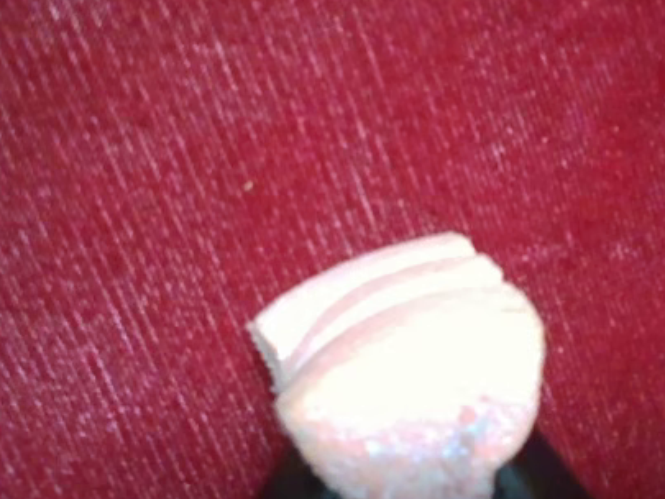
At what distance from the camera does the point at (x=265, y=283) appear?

13.3 centimetres.

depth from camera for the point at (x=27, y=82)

12.4 centimetres.

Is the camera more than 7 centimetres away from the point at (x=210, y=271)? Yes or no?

Yes.

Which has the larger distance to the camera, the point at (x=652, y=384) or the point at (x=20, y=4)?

The point at (x=652, y=384).

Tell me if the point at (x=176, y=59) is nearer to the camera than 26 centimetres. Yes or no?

Yes.

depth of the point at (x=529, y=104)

13.0 centimetres.

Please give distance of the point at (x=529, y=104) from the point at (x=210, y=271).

4.8 centimetres.

